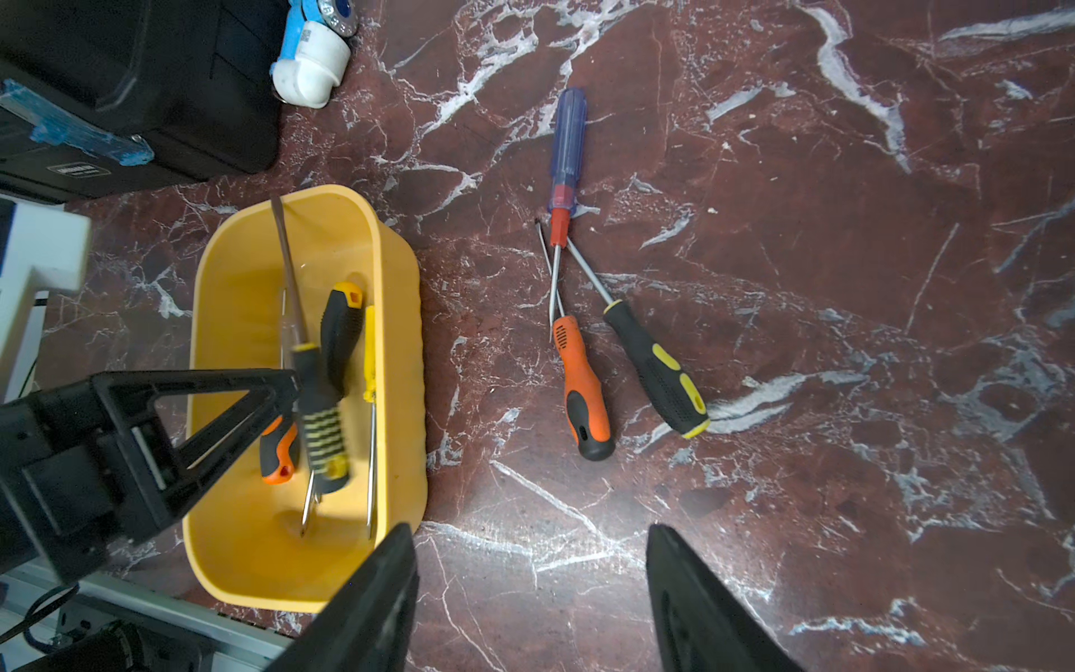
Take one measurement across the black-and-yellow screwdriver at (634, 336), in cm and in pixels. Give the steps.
Actual size ≈ 14.0 cm
Opposite edges: (569, 238), (699, 433)
Apparent size = √((699 - 569)² + (433 - 238)²) = 234 px
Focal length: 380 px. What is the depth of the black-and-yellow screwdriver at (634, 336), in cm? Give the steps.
Distance from the camera = focal length · actual size / apparent size = 380 · 14.0 / 234 = 22.7 cm
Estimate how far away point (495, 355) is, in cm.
27.1
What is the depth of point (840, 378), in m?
0.208
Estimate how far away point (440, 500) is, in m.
0.271
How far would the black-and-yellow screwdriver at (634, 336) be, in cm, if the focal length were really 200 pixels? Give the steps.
Distance from the camera = focal length · actual size / apparent size = 200 · 14.0 / 234 = 12.0 cm
